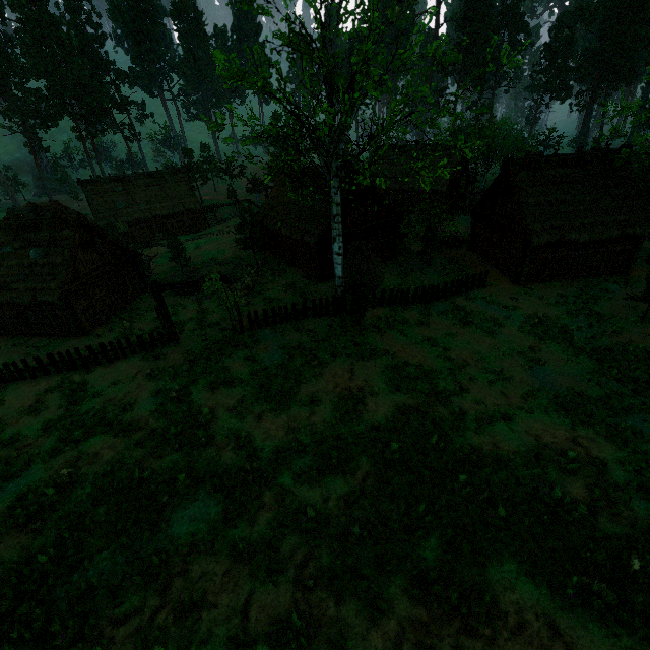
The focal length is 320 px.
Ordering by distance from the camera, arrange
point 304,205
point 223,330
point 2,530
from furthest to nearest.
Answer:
1. point 304,205
2. point 223,330
3. point 2,530

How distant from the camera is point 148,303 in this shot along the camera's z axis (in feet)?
95.2

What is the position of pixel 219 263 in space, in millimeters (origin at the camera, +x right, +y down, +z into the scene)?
(-11371, -6647, 35156)

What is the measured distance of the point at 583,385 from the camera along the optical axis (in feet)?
46.8

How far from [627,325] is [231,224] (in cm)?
4347

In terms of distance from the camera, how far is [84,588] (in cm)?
795

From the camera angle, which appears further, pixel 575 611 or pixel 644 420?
pixel 644 420

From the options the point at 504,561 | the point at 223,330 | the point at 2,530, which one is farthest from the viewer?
the point at 223,330

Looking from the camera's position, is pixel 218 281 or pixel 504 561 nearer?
pixel 504 561

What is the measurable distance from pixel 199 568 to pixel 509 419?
440 inches

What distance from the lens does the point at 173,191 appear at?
43375 mm

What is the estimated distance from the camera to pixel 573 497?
364 inches

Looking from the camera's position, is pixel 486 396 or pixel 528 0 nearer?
pixel 486 396

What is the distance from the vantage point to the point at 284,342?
17688 millimetres

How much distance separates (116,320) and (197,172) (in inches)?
1501

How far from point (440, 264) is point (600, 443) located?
1943 centimetres

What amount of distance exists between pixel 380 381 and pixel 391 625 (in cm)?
870

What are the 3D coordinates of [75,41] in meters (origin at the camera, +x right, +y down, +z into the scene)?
(-39.44, -44.90, 51.41)

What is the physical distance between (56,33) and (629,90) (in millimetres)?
103914

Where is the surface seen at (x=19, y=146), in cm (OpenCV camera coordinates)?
(-7102, -4148, 7562)

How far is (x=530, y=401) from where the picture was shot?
45.3 ft

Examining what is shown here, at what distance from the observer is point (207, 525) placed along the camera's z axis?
9.29 m

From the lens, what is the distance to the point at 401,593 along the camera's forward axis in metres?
7.52
